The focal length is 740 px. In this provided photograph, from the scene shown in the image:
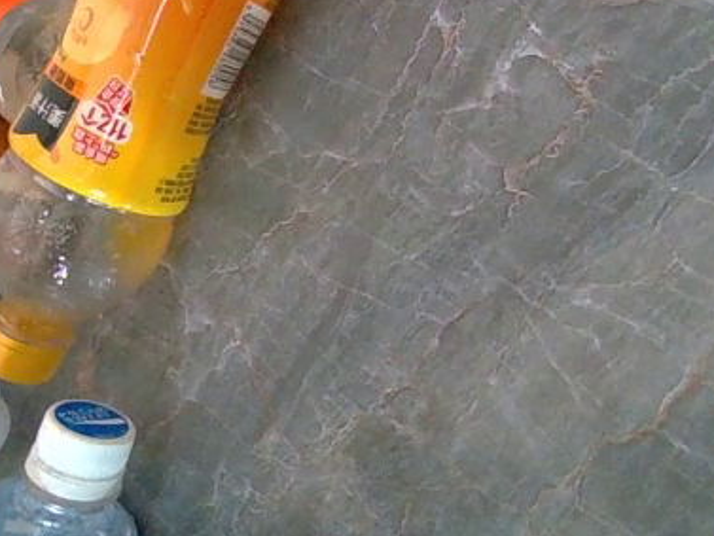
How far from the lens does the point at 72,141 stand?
0.743ft

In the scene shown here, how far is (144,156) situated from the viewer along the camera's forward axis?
9.18 inches

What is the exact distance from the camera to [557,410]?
0.19 m

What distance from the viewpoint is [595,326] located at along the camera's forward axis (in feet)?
0.62

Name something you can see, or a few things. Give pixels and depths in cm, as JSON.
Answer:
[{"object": "orange-labelled bottle", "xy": [171, 10], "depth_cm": 21.9}]

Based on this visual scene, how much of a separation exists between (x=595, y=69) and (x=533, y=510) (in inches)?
4.59

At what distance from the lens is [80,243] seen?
9.46 inches

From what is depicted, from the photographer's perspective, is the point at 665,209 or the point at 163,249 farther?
the point at 163,249

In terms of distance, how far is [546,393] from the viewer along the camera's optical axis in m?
0.19

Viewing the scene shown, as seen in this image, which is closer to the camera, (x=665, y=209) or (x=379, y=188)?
(x=665, y=209)

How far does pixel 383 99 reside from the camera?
0.23 metres

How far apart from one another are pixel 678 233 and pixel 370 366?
9.5 cm

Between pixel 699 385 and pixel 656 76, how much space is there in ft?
0.25

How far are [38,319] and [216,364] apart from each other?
66mm

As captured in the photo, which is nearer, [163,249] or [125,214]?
[125,214]

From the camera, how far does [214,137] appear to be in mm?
274

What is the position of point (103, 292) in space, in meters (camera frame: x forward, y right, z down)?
(0.254, -0.087, 0.008)

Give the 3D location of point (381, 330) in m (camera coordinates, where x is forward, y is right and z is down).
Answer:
(0.224, 0.007, 0.019)
